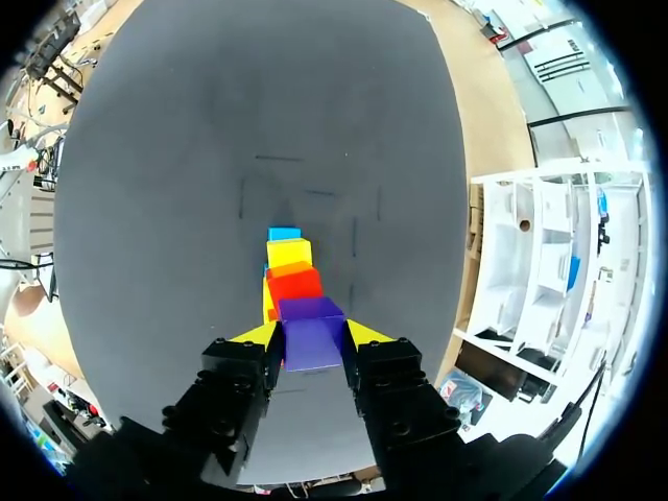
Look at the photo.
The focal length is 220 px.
**Question:** Assess if the spot at pixel (399, 261) is at a larger distance from the camera than the spot at pixel (233, 306). True or false?
**Answer:** true

**Question:** How far off is the spot at pixel (302, 172) from whoever took this picture, in centimeters?
**Answer:** 23.5 centimetres

**Question:** Distance between the spot at pixel (219, 238) and the spot at pixel (233, 306) please
In centimeters, please.
**Answer:** 7.6 centimetres

**Question:** Does the gap between the lens and the spot at pixel (253, 239) exceed 12 centimetres? True or false?
**Answer:** true

